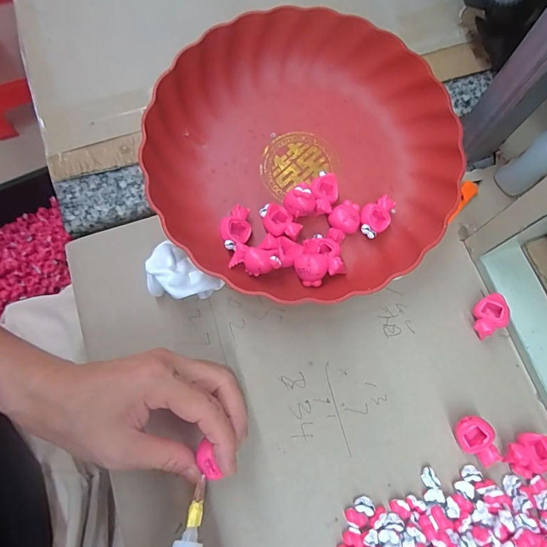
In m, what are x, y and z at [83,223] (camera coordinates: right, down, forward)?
(-0.158, -0.043, 0.337)

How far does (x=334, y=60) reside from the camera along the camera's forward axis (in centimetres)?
34.7

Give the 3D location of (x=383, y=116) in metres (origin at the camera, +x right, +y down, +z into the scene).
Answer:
(0.104, -0.148, 0.352)

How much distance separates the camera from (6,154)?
120.5 centimetres

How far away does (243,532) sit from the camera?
28.1 cm

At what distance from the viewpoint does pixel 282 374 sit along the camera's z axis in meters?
0.308

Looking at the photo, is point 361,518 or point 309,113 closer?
point 361,518

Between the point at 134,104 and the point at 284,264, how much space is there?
202 mm

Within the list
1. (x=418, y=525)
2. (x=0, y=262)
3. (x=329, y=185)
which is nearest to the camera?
(x=418, y=525)

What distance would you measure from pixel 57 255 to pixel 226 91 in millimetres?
767

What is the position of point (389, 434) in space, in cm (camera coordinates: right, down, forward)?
(8.7, 12.0, 29.3)

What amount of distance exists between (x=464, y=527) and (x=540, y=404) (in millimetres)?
110

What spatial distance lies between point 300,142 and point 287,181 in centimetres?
3.8

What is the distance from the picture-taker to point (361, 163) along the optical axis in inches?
13.70

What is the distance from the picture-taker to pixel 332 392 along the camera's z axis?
30.4cm

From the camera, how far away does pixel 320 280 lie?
30.6cm

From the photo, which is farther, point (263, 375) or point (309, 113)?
point (309, 113)

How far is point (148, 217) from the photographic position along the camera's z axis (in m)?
0.341

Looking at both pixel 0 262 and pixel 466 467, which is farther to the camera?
pixel 0 262

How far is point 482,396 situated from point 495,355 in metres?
0.035

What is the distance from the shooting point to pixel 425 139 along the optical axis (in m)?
0.330

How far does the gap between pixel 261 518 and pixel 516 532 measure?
0.172 m

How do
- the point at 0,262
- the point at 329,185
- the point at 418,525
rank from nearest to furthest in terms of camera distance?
the point at 418,525, the point at 329,185, the point at 0,262
